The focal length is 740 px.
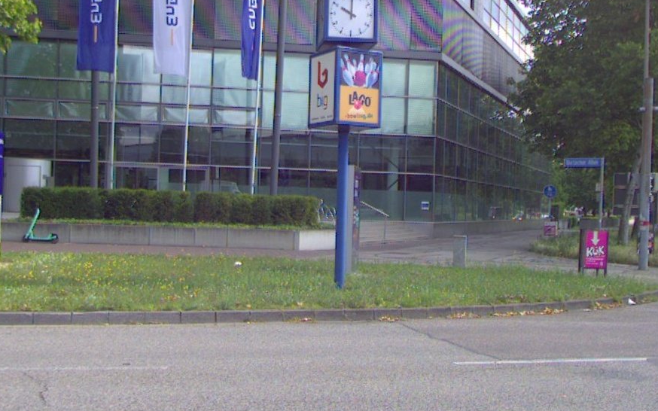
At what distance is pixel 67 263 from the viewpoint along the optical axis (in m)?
19.6

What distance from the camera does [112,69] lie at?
89.1 feet

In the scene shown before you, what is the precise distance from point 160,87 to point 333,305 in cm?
2832

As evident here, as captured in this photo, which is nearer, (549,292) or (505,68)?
(549,292)

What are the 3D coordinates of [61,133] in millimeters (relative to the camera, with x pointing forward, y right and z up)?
(42634, -15870, 4089)

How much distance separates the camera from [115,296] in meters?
12.8

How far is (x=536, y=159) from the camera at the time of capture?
37866mm

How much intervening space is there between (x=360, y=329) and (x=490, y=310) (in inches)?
117

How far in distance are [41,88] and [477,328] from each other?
30.2 m

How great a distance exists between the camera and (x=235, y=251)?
83.5ft

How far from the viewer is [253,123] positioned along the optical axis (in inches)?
1534

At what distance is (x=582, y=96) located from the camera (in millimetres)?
34322

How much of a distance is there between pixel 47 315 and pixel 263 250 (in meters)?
15.0

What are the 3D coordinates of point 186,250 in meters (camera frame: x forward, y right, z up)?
(25.07, -4.92, -1.48)

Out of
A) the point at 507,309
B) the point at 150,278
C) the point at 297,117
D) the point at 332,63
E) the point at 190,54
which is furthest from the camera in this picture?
the point at 332,63

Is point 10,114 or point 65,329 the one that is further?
point 10,114

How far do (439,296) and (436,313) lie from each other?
2428mm

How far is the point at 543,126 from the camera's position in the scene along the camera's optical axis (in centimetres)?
3902

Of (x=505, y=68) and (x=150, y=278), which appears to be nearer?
(x=150, y=278)

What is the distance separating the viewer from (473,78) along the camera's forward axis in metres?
45.9

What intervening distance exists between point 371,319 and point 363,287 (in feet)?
9.77

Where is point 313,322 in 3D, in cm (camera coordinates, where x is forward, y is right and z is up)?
(1162, -26, -176)

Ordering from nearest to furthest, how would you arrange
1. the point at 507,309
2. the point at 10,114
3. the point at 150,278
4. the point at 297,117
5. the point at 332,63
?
the point at 507,309 → the point at 150,278 → the point at 297,117 → the point at 10,114 → the point at 332,63
